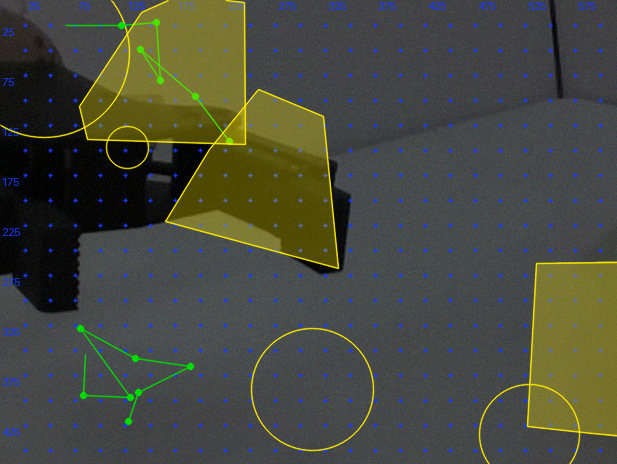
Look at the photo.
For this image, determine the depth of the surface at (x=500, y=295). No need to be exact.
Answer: 0.53 meters
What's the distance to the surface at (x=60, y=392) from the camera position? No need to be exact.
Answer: 0.51 meters
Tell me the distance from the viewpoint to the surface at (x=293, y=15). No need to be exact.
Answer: 0.84 meters
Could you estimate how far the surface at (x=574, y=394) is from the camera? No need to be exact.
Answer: 0.42 meters
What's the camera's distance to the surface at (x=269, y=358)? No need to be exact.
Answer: 0.50 meters
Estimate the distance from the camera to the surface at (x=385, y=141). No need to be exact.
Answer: 0.87 meters
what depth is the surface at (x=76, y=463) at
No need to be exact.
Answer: 0.43 meters
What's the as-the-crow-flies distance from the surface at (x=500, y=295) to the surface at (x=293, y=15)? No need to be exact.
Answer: 0.38 meters
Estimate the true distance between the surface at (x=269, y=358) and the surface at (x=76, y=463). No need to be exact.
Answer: 0.11 meters
